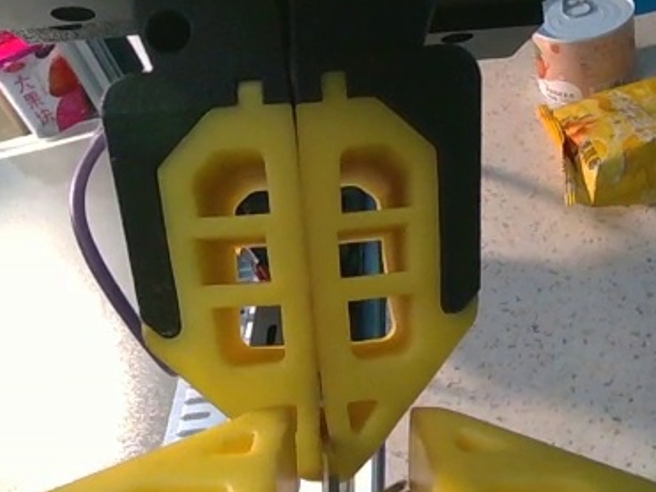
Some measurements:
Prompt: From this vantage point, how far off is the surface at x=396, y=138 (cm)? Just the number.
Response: 9.7

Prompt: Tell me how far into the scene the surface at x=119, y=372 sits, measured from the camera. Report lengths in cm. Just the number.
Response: 47.3

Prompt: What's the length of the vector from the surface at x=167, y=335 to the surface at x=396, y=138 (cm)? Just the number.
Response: 4.4

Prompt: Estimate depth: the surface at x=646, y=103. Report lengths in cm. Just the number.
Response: 44.9

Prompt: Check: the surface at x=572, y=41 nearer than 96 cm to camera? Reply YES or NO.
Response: YES.

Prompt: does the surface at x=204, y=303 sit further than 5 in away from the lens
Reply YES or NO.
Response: NO.

